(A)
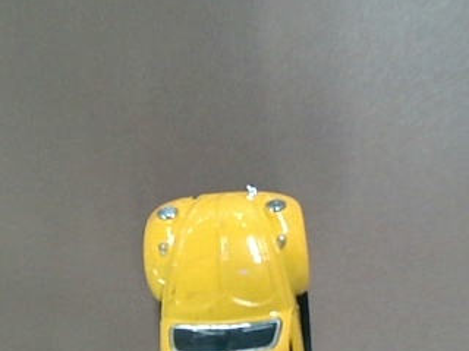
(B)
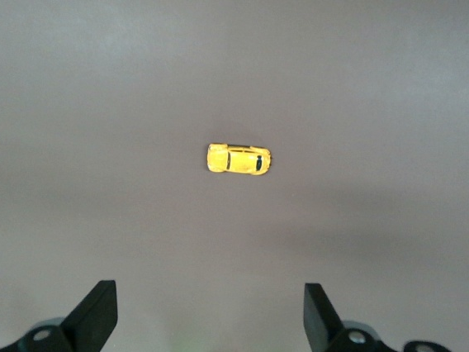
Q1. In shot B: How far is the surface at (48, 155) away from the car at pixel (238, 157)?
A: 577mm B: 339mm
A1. B

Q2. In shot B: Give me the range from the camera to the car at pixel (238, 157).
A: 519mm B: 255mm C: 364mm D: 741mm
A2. A

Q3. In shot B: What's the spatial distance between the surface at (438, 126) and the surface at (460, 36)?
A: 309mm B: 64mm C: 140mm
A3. C

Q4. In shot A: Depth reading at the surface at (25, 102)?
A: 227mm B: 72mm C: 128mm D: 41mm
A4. A

